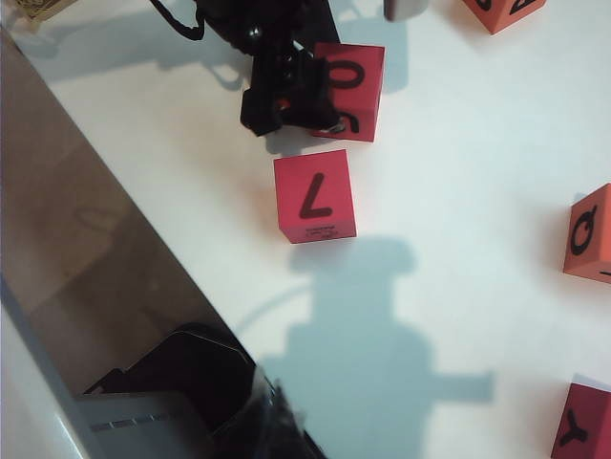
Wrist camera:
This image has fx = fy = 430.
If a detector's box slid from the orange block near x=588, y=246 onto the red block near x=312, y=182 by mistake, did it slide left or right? Left.
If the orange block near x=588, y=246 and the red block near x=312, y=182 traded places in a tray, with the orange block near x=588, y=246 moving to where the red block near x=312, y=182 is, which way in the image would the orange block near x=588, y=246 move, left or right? Left.
